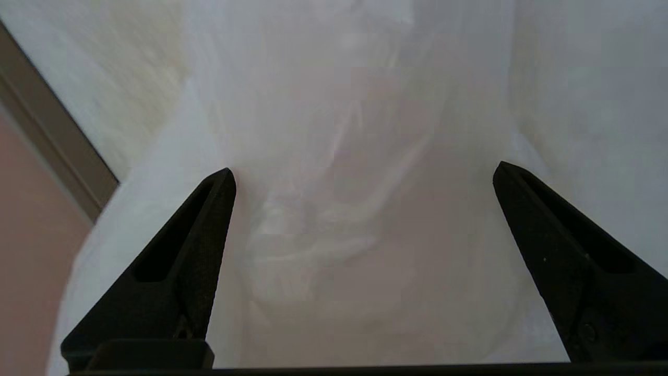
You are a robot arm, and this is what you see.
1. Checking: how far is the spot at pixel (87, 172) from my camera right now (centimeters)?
34.9
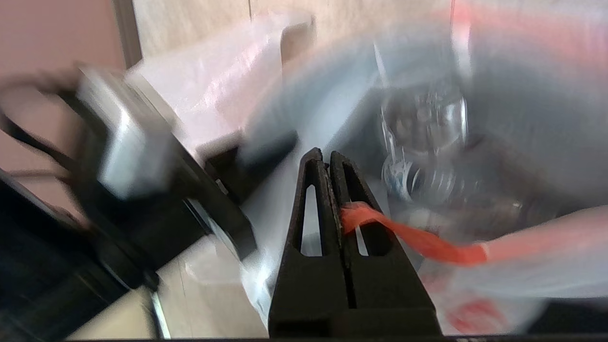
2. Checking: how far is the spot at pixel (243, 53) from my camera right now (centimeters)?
43.4
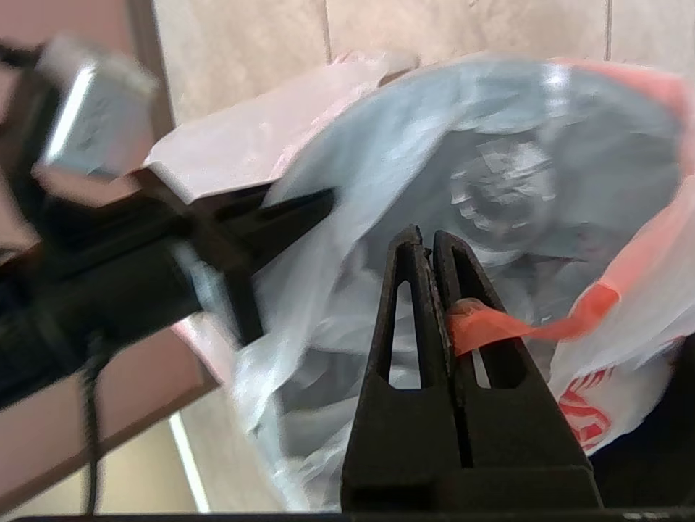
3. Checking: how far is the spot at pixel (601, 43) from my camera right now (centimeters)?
40.1
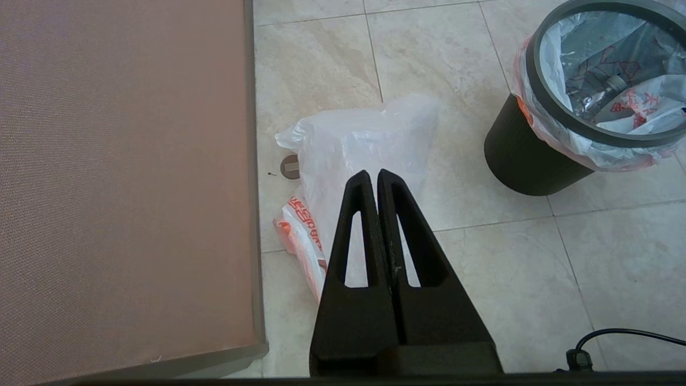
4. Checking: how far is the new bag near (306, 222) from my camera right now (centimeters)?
59.1
